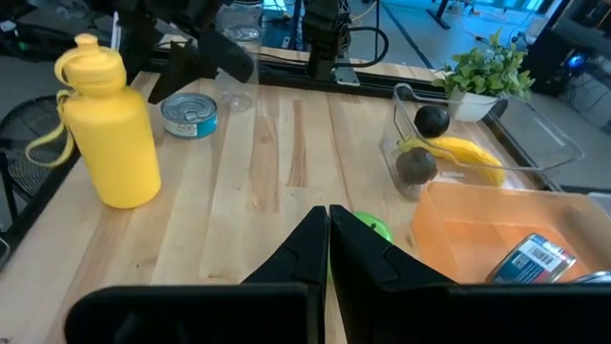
Is the point at [195, 211] further away from the camera than the point at [559, 159]? Return a boolean.
false
distance from camera to the point at [30, 36]? Use a full sentence.
The z-distance from the camera to the point at [30, 36] is 23.2 in.
Is the point at [106, 228] farther from the camera than the point at [468, 156], or is it the other way around? Use a full sentence.
Between the point at [106, 228] and the point at [468, 156], the one lying at greater depth is the point at [468, 156].
the depth at the point at [222, 215]? Use a full sentence.
The camera sees the point at [222, 215] at a depth of 15.4 in.
camera to the point at [38, 51] distance pls
Use a full sentence.
The estimated depth of the point at [38, 51] from the camera is 22.8 in.
Measure how far the point at [38, 51] and the point at [30, 36] are from each other. Use a full sentence.
The Euclidean distance from the point at [38, 51] to the point at [30, 36] measures 1.6 in.
